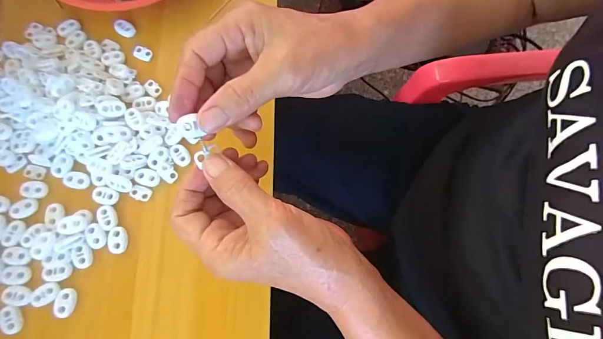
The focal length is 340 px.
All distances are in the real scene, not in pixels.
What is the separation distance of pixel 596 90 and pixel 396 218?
0.861ft

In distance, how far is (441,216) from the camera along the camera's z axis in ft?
1.183

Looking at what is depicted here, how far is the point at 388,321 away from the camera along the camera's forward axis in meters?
0.212

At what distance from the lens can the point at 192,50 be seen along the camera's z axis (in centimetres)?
21.1

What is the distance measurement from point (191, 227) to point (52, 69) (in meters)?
0.240

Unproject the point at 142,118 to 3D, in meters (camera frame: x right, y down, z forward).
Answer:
(-0.149, -0.048, 0.314)

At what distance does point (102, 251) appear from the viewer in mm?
289

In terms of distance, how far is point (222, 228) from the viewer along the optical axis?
0.719ft

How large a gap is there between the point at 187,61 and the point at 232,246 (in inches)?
4.71

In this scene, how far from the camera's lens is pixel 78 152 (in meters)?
0.300

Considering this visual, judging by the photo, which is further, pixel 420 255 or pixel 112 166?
pixel 420 255

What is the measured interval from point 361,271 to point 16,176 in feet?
1.027

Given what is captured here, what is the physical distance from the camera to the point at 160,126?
315mm

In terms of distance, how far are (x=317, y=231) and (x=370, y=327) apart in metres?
0.070

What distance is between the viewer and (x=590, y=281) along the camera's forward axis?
162 mm

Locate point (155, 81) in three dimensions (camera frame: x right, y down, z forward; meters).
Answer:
(-0.145, -0.088, 0.335)

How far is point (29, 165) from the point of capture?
0.304 metres

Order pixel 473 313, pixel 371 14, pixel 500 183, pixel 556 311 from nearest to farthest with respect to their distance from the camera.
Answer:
pixel 556 311, pixel 371 14, pixel 500 183, pixel 473 313

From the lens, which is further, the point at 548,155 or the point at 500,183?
the point at 500,183

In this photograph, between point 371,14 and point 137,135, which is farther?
point 137,135

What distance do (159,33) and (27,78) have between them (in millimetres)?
127

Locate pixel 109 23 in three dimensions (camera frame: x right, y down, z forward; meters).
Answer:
(-0.197, -0.149, 0.344)

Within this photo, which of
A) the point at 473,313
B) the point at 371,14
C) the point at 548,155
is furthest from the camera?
the point at 473,313
